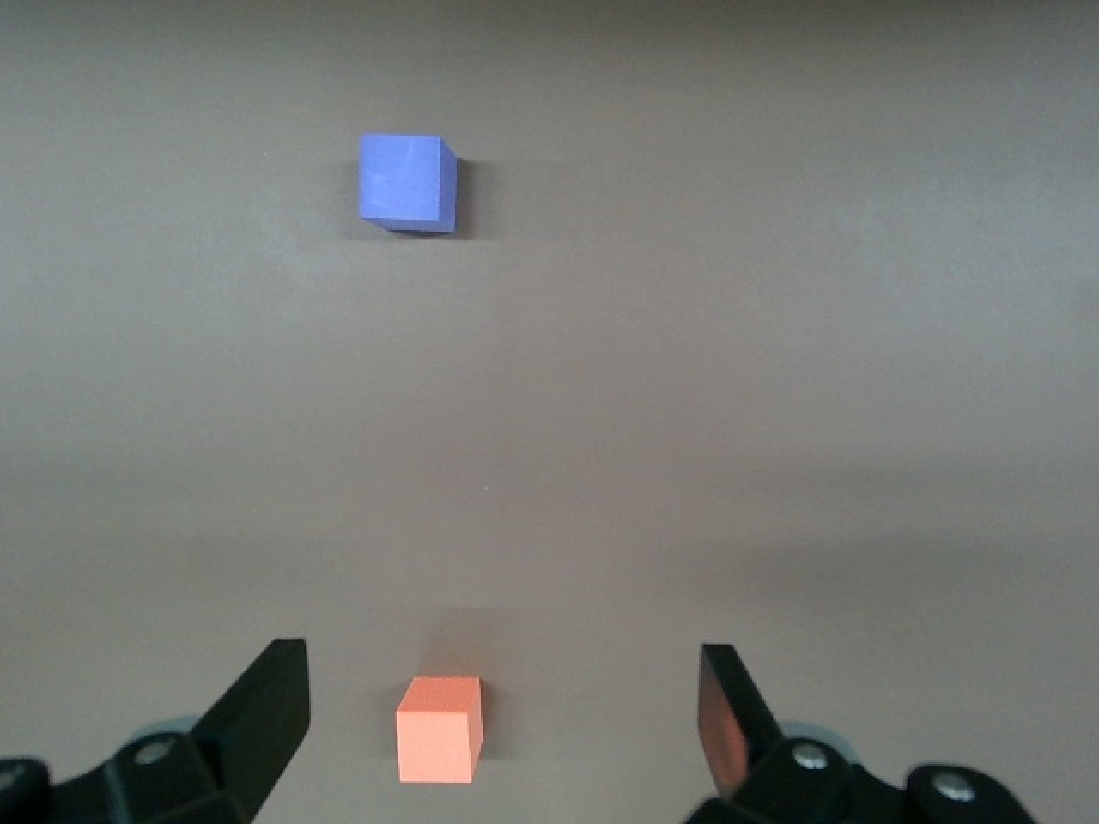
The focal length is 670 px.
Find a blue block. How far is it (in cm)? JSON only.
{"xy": [406, 170], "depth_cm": 48.3}
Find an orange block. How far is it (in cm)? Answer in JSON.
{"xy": [440, 733], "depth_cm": 54.4}
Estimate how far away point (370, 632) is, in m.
0.596
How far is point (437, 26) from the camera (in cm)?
52.6
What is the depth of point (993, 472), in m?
0.552
